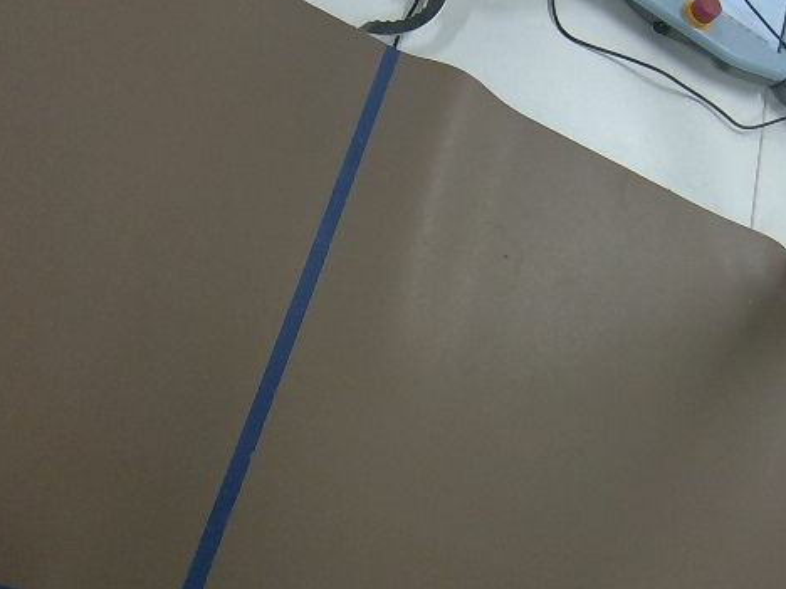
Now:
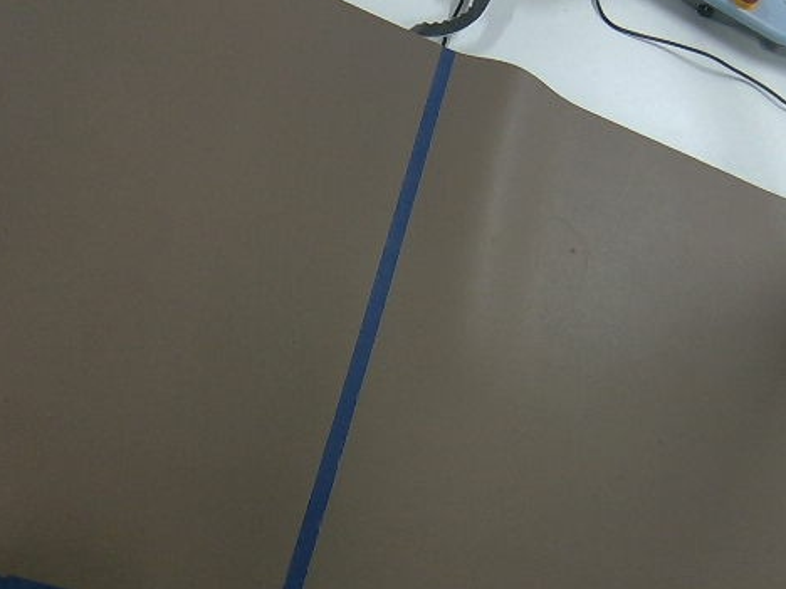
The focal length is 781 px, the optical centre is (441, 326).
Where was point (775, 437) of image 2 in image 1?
[696, 451]
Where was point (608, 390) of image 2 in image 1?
[532, 397]
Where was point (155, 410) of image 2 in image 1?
[63, 395]
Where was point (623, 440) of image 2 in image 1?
[544, 447]
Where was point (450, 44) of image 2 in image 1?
[402, 44]
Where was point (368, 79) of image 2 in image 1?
[309, 73]
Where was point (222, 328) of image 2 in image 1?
[139, 315]
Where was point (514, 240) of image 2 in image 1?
[447, 243]
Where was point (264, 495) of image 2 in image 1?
[172, 487]
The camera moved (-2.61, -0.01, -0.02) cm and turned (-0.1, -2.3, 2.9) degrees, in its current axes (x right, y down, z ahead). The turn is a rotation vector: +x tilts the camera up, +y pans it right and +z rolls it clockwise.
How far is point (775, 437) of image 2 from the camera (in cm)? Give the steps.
Match in image 1: (696, 451)
Lens distortion: small
Without the rotation = (696, 451) rotated by (0.1, 2.3, -2.9) degrees = (737, 437)
Shift in x = 737 − 775 = -38 px
Pixels from centre = 737 − 441 = 296 px
Depth = (focal length × move right − pixels from centre × move ahead) / shift = (781 × (-2.61) − 296 × (-0.02)) / (-38) = (-2038.41 − (-5.92)) / (-38) = -2032.49 / (-38) = 53.5 cm
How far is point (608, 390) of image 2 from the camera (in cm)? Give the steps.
Match in image 1: (532, 397)
Lens distortion: small
Without the rotation = (532, 397) rotated by (0.1, 2.3, -2.9) degrees = (567, 391)
Shift in x = 567 − 608 = -41 px
Pixels from centre = 567 − 441 = 126 px
Depth = (focal length × move right − pixels from centre × move ahead) / shift = (781 × (-2.61) − 126 × (-0.02)) / (-41) = (-2038.41 − (-2.52)) / (-41) = -2035.89 / (-41) = 49.7 cm
